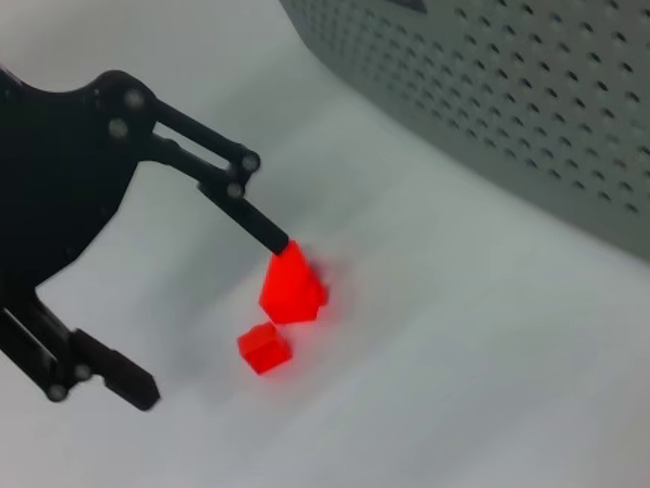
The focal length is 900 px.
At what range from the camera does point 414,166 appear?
0.382m

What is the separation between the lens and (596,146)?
10.41 inches

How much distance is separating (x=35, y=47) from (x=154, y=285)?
0.279 meters

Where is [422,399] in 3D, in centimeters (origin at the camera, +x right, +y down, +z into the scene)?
(3.3, 5.3, 31.0)

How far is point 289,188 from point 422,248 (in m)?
0.083

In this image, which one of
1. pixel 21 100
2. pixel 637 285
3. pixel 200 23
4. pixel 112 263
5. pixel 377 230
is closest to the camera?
pixel 21 100

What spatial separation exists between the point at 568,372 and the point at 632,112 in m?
0.093

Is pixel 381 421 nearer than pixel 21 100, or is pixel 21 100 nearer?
pixel 21 100

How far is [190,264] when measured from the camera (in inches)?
15.96

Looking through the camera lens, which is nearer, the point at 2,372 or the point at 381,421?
the point at 381,421

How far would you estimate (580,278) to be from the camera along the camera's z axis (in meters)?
0.312

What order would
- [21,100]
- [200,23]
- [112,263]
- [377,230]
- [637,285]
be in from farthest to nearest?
[200,23] > [112,263] > [377,230] > [637,285] > [21,100]

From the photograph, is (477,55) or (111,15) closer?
(477,55)

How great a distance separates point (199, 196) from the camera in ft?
1.422

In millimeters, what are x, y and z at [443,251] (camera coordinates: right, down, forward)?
(45, 3, 346)

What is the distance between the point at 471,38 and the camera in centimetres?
27.9

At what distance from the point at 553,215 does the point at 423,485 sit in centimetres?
10.7

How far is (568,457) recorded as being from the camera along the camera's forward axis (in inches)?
10.83

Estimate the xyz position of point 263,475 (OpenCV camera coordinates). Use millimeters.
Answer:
(-22, 82, 318)

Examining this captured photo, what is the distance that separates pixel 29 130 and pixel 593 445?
0.625ft

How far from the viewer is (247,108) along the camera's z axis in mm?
460

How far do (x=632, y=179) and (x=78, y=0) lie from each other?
471 mm

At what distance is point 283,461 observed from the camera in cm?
31.9
